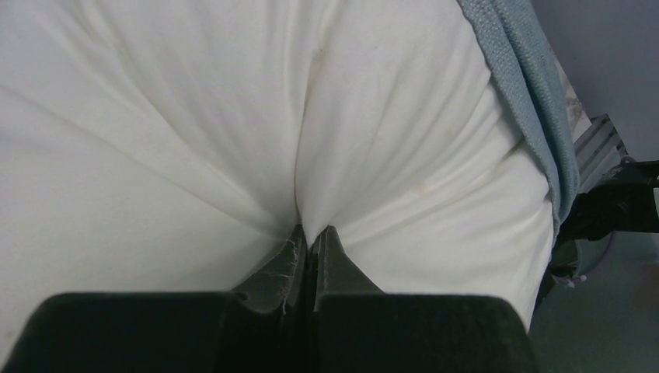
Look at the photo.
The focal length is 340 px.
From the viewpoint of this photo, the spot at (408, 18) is 15 cm away.
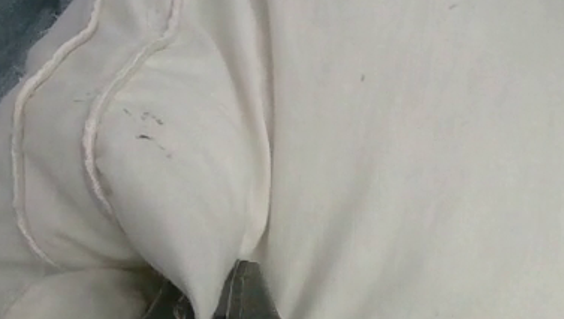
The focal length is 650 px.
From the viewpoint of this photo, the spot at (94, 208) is 13 cm away.
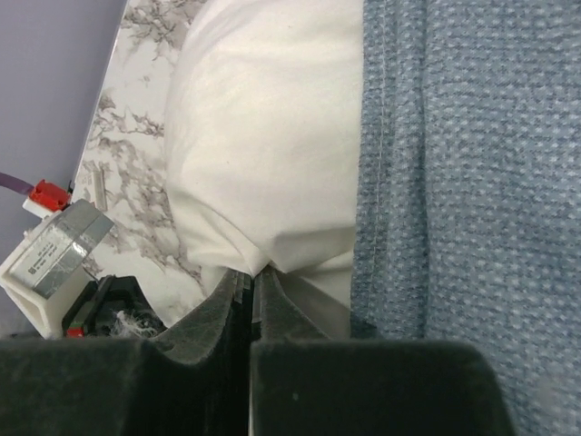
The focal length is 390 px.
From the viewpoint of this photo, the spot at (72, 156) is 60 cm away.
